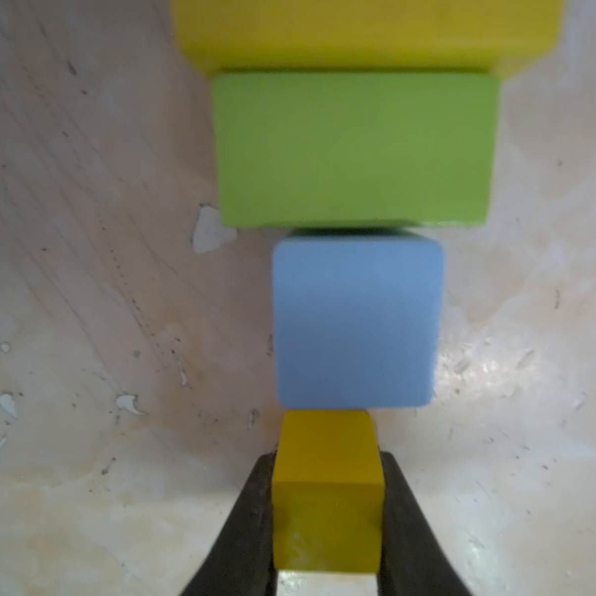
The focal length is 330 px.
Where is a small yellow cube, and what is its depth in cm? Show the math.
Location: (327, 480)
Endpoints: (271, 490), (384, 493)
Apparent size = √((384 − 271)² + (493 − 490)²) = 113 px
Real size ≈ 2.4 cm
Distance from the camera = focal length × real size ÷ apparent size = 330 × 2.4 ÷ 113 = 7.0 cm
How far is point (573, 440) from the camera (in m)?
0.098
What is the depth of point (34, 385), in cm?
9.5
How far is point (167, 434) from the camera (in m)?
0.098
